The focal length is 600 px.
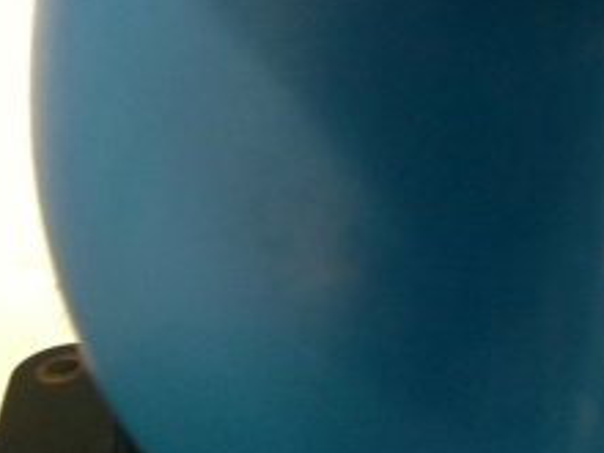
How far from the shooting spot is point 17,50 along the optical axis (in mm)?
235

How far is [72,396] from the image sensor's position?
0.074 m

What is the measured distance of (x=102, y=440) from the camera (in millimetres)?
65

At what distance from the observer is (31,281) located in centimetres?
19.8

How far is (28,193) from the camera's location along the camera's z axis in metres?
0.211

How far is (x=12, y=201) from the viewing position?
0.688ft
